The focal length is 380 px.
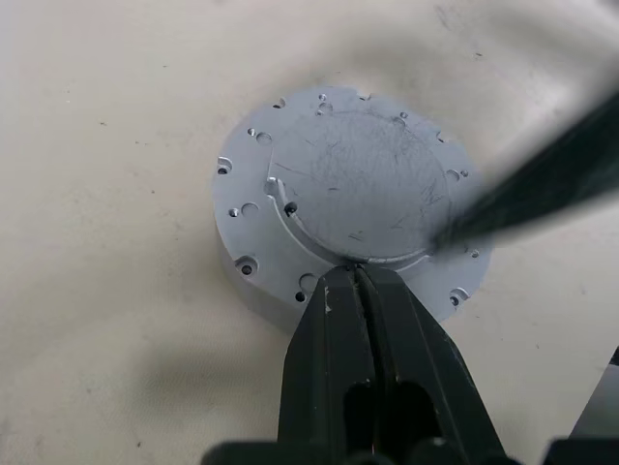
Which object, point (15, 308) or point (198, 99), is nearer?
point (15, 308)

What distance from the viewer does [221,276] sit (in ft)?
0.428

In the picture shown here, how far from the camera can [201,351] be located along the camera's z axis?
0.119 meters

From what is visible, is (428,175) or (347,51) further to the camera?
(347,51)

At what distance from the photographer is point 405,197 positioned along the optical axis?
0.370 ft

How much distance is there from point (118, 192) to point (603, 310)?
201 millimetres

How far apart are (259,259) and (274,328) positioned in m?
0.035

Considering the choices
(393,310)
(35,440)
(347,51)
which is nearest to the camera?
(393,310)

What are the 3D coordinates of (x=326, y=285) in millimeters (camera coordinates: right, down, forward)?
(4, 12, 90)

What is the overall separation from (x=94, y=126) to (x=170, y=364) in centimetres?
9.3

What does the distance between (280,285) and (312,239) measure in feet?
0.049

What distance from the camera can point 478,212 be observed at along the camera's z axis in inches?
4.62

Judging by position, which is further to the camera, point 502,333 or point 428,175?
point 502,333

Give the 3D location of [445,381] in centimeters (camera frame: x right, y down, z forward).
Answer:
(2.2, 2.4, 6.2)

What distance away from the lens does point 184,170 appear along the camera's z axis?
0.470 feet

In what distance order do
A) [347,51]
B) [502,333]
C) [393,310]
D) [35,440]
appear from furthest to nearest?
[347,51], [502,333], [35,440], [393,310]

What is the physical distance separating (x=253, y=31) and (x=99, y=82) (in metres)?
0.075

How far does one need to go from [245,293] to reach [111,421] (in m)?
0.052

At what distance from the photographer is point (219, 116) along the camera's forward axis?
157 mm

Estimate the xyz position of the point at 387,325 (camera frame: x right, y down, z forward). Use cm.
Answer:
(1.4, 1.6, 6.9)

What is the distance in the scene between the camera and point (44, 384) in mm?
106

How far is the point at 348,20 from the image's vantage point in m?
0.202

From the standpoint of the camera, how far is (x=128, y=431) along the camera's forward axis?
0.106 meters
